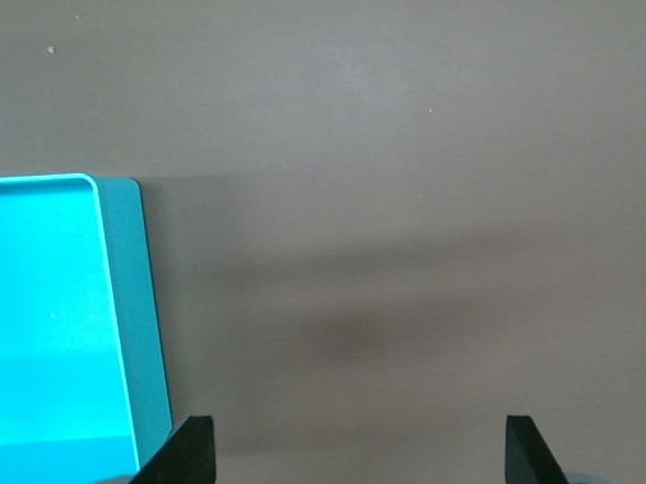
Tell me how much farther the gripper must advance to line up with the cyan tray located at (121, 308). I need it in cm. 29.8cm
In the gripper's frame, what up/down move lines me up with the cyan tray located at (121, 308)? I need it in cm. 3.2cm down
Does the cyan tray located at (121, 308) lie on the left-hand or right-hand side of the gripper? left
